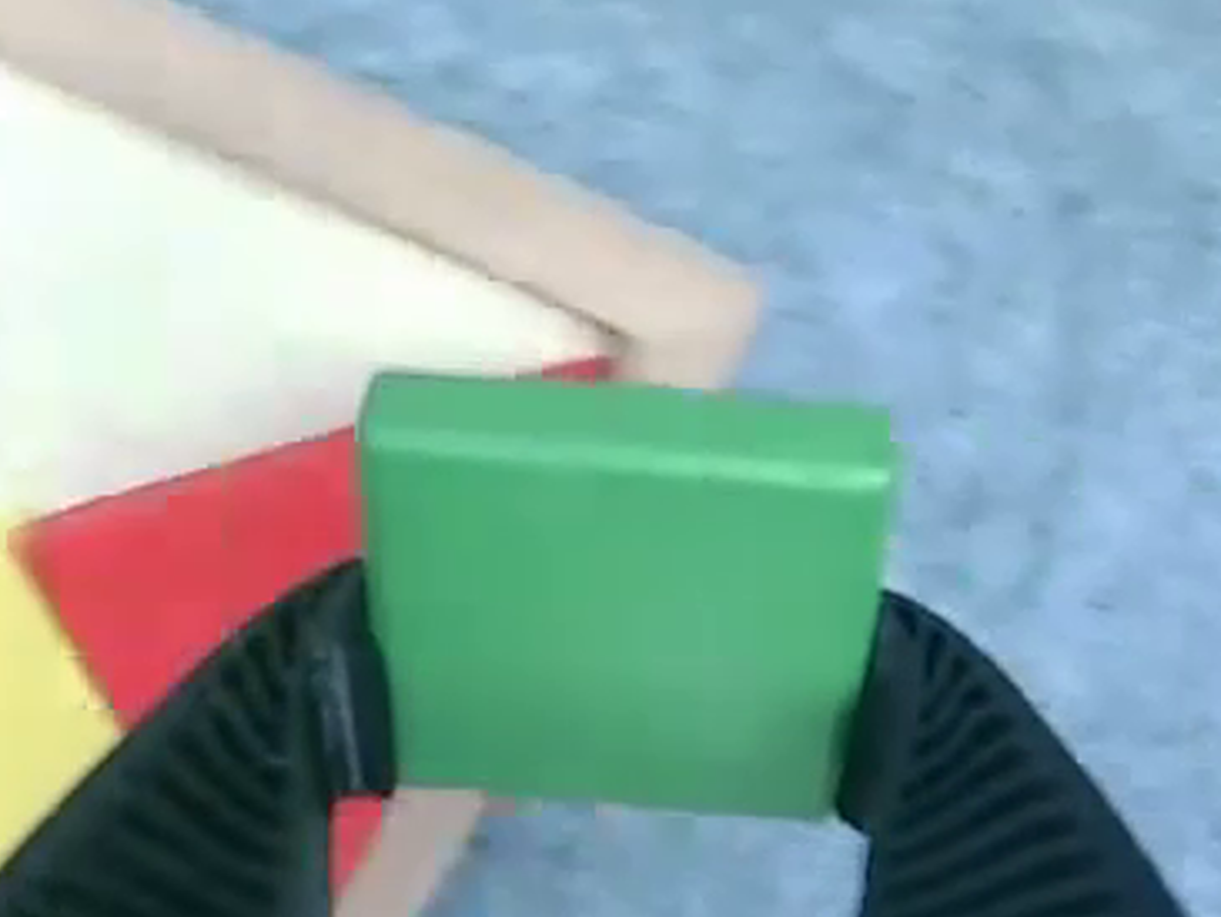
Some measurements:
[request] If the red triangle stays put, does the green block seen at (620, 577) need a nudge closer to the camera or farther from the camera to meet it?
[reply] farther
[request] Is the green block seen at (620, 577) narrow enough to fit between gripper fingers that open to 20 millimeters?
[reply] No.
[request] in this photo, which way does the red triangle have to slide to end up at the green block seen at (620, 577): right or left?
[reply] right
